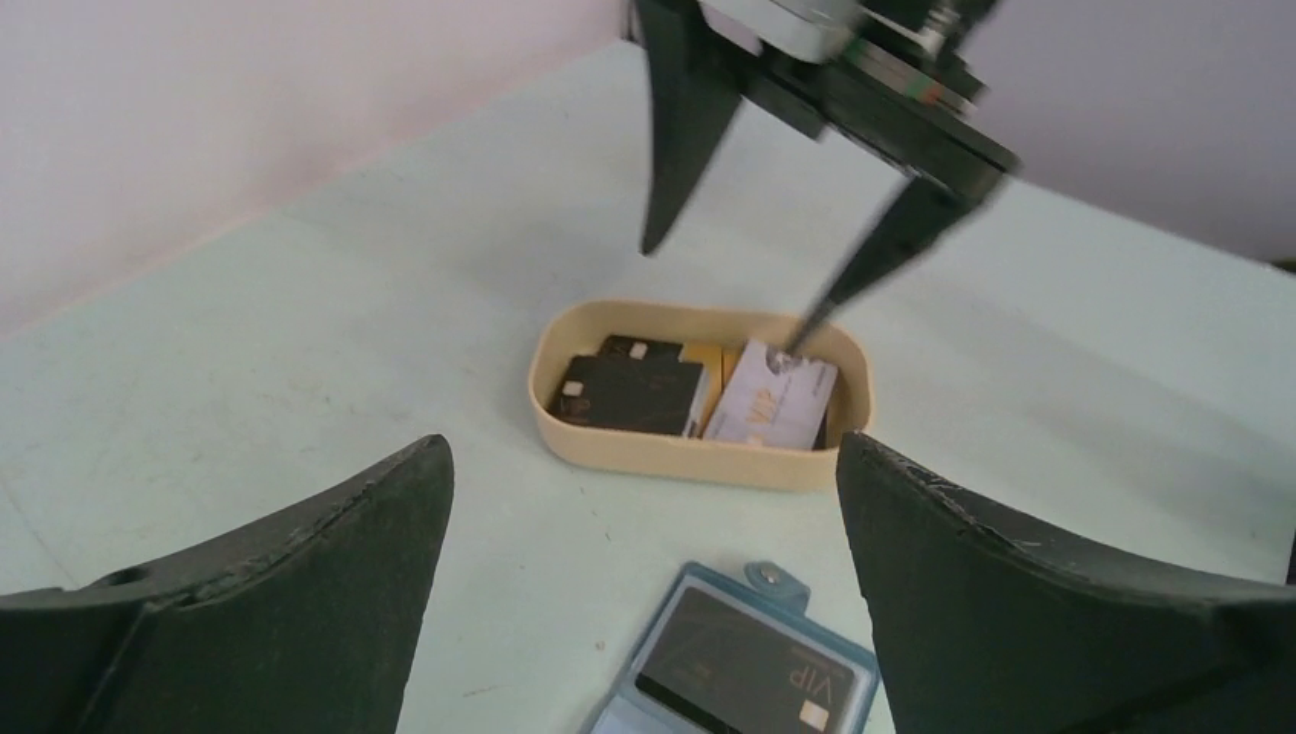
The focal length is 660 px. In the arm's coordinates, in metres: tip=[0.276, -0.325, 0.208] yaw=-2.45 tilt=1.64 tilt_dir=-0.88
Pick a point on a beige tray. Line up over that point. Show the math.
Beige tray: at (694, 459)
Going straight down, the gripper lands at: (651, 705)
Gap right in the picture ~ 0.023 m
Gap up in the picture ~ 0.113 m
Picture right, in the arm's axes = (cos(yaw), sin(yaw)) = (cos(-2.45), sin(-2.45)) = (-0.770, -0.638)
Picture up, in the arm's axes = (-sin(yaw), cos(yaw)) = (0.638, -0.770)
Move = gap right * picture right + gap up * picture up = 0.023 * (-0.770, -0.638) + 0.113 * (0.638, -0.770) = (0.054, -0.102) m
Target = tip + move = (0.276, -0.325) + (0.054, -0.102) = (0.330, -0.427) m
Distance to move = sqrt(0.054**2 + (-0.102)**2) = 0.115 m
Lined up before moving (within 0.02 m)? 0.115 >= 0.02, so no
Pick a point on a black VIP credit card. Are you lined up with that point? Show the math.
Black VIP credit card: at (731, 673)
Going straight down, the gripper lands at: (651, 705)
Gap right in the picture ~ 0.035 m
Gap up in the picture ~ 0.013 m
Picture right, in the arm's axes = (cos(yaw), sin(yaw)) = (cos(-2.45), sin(-2.45)) = (-0.770, -0.638)
Picture up, in the arm's axes = (-sin(yaw), cos(yaw)) = (0.638, -0.770)
Move = gap right * picture right + gap up * picture up = 0.035 * (-0.770, -0.638) + 0.013 * (0.638, -0.770) = (-0.019, -0.032) m
Target = tip + move = (0.276, -0.325) + (-0.019, -0.032) = (0.257, -0.357) m
Distance to move = sqrt((-0.019)**2 + (-0.032)**2) = 0.037 m
Lined up (within 0.02 m)? 0.037 >= 0.02, so no
